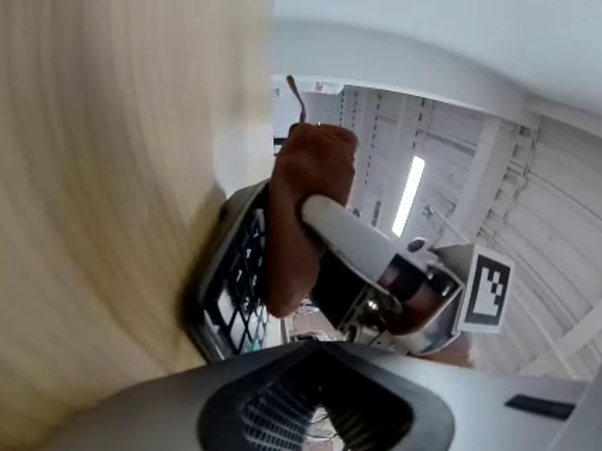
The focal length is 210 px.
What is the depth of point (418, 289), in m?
0.137
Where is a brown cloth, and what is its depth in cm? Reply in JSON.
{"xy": [315, 164], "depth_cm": 15.3}
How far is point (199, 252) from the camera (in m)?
0.102
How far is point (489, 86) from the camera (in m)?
1.010
